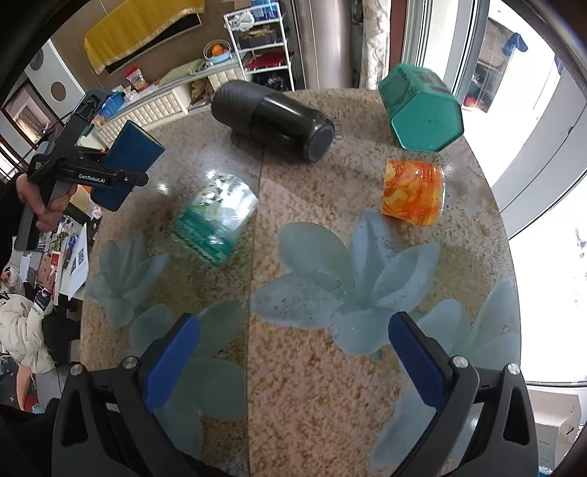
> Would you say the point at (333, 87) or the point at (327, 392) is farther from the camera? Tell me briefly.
It would be the point at (333, 87).
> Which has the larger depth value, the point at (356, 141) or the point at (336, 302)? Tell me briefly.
The point at (356, 141) is further.
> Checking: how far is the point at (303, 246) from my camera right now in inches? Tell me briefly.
9.2 inches, roughly.
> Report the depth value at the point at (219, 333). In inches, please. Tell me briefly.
I'd say 8.4 inches.
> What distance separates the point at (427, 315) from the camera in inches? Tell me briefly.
Roughly 7.5 inches from the viewpoint.
